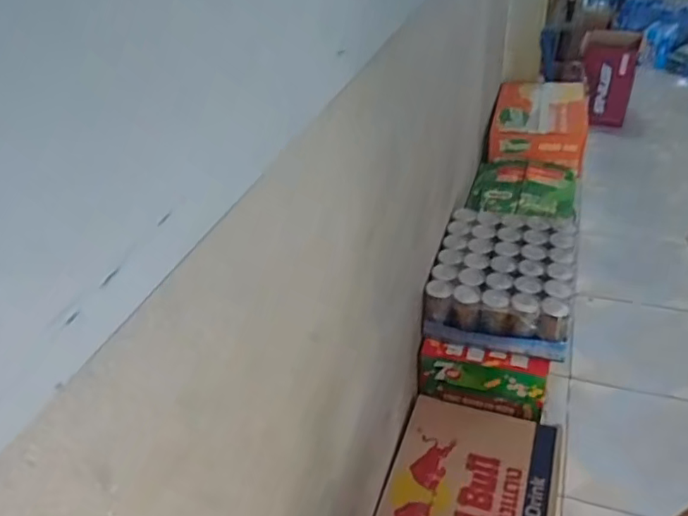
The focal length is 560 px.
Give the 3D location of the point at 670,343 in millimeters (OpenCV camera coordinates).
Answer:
(1042, 274, 1799)

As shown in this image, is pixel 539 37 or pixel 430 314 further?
pixel 539 37

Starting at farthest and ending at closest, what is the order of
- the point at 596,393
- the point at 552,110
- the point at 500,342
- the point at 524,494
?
the point at 552,110, the point at 596,393, the point at 500,342, the point at 524,494

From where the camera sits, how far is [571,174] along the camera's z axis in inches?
59.92

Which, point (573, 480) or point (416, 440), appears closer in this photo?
point (416, 440)

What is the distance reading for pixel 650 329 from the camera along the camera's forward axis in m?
1.836

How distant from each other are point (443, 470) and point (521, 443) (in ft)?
0.487

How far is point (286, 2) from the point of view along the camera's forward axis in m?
0.924

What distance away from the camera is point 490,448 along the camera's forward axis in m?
0.991

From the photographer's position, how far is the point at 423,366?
1.096m

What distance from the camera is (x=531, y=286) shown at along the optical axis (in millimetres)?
1042

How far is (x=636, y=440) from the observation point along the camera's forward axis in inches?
60.46

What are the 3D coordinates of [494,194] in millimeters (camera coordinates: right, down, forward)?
(391, -166, 1462)

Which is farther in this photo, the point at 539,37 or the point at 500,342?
the point at 539,37

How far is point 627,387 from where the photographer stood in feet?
5.370

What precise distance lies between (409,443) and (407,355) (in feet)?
0.527

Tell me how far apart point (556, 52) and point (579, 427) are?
1.453 m

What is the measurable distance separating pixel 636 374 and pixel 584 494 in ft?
1.468

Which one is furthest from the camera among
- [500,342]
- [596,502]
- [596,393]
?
[596,393]

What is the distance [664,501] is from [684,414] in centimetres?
27.1

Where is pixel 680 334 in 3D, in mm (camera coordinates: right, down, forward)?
(1081, 246, 1806)

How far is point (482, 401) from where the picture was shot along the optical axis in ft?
3.563

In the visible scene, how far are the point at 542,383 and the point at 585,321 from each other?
2.985 ft
